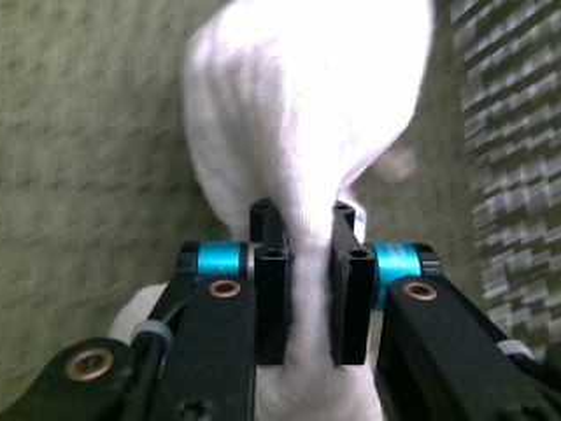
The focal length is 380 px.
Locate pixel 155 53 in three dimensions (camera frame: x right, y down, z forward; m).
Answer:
(-0.056, -0.070, 0.165)

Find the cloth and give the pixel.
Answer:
(311,114)

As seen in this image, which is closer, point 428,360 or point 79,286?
point 428,360

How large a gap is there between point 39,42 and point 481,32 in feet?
0.702

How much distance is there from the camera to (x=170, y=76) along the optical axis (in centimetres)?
16.6

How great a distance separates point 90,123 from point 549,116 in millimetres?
195

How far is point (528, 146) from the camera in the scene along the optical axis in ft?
0.583

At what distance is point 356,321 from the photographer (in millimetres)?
81

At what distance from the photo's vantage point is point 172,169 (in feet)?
0.517

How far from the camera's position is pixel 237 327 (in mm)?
60

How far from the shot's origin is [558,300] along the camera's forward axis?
0.162 meters

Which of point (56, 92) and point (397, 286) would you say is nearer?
point (397, 286)

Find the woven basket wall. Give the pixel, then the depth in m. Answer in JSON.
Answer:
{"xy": [539, 132], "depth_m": 0.173}

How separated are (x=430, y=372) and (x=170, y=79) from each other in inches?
6.05

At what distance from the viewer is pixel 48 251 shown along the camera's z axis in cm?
13.6

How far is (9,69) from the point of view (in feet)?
0.473

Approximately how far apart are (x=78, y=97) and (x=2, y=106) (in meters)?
0.027

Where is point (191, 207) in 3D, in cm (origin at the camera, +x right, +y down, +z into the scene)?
(-3.7, -0.1, 15.7)

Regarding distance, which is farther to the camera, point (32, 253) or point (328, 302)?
point (32, 253)
